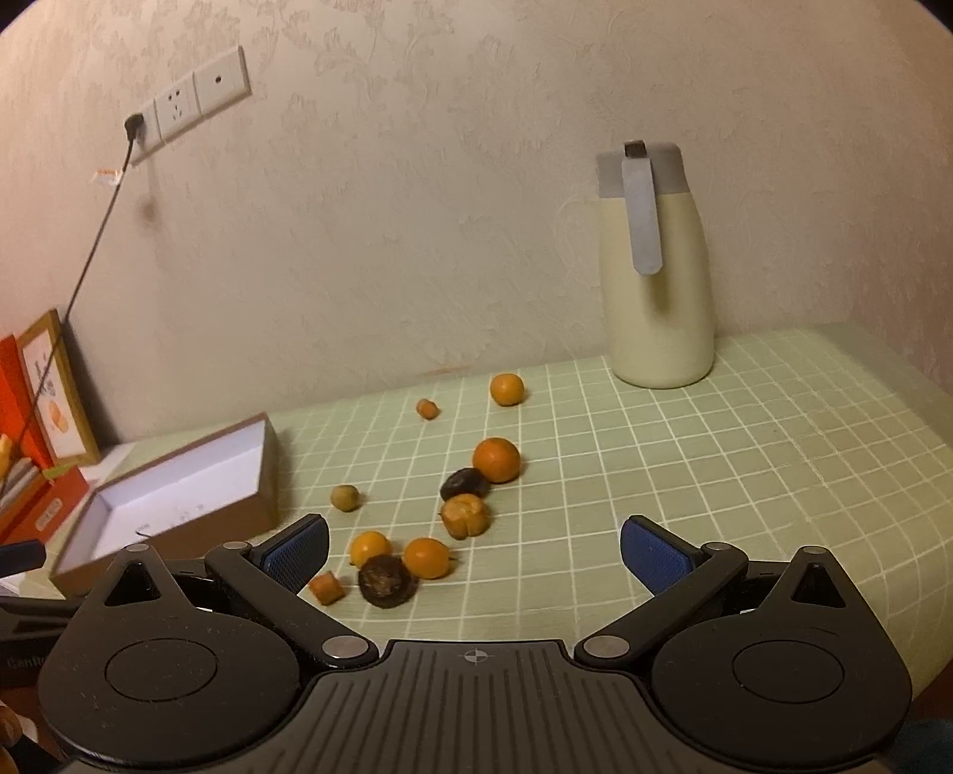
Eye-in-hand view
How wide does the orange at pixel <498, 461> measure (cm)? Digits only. 4.4
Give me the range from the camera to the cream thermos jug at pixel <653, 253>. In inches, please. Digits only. 14.2
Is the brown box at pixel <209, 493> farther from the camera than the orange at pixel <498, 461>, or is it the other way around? brown box
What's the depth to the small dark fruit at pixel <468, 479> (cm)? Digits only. 37.3
